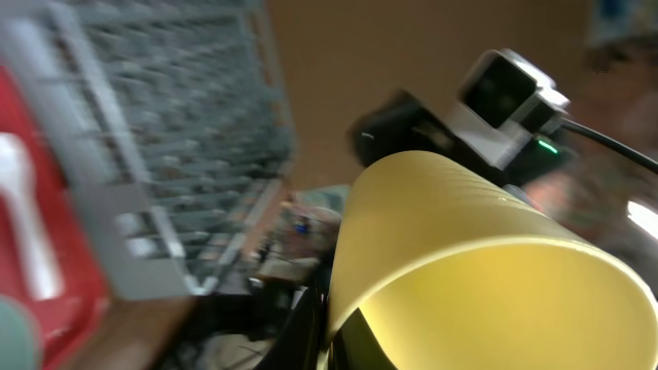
**how far away is pixel (42, 158) from the camera in this shot
Use millimeters.**
about 313 millimetres

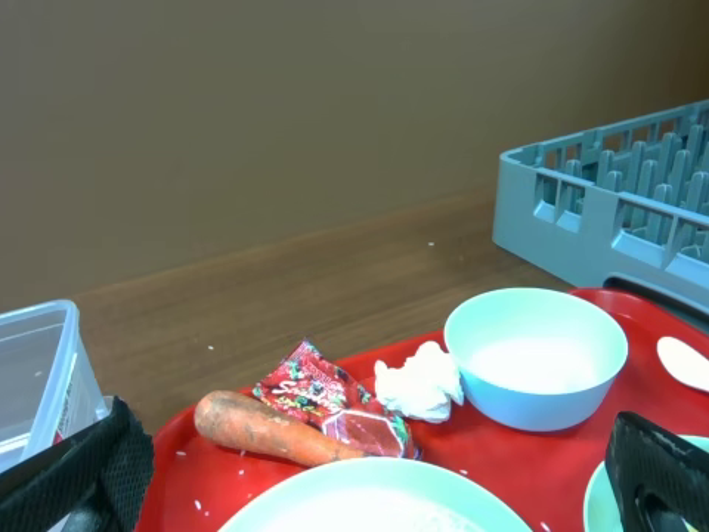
**how far away is pixel (603, 62) from the camera in this shot
Use millimeters.**
about 731 millimetres

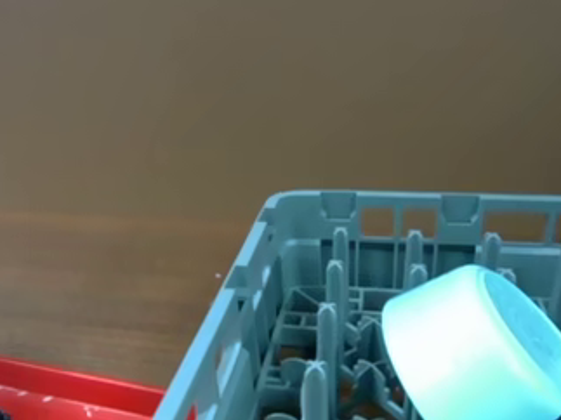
**how far away is pixel (197, 205) from the camera in this shot
Use millimeters.**
about 670 millimetres

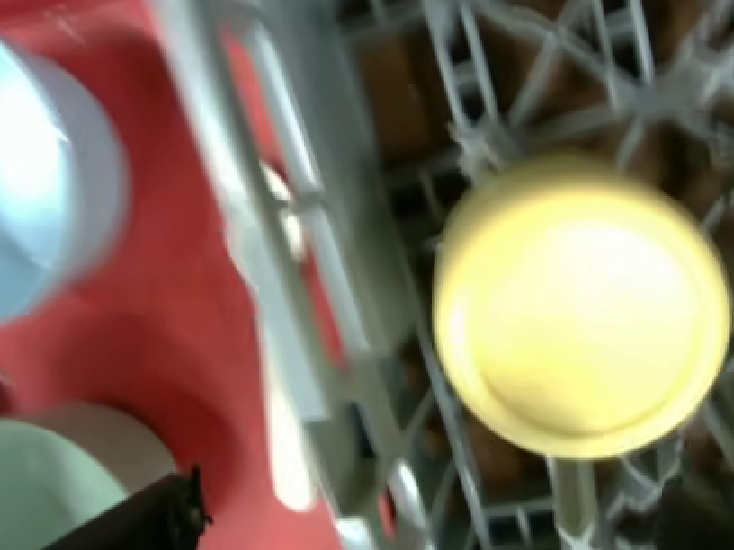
**how far away is pixel (182, 466) from the camera in this shot
Use millimeters.**
about 291 millimetres

